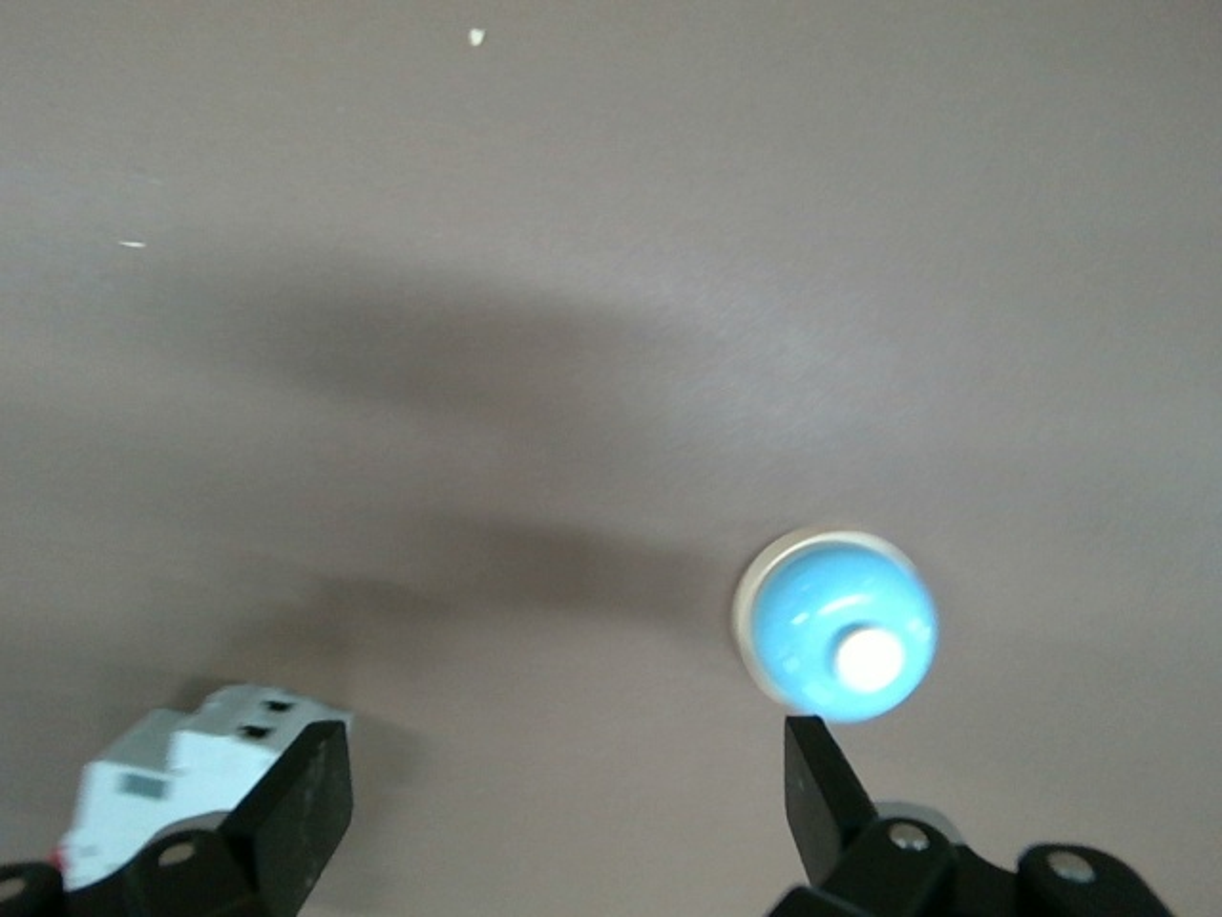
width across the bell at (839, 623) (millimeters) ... 65
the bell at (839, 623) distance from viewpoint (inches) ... 8.8
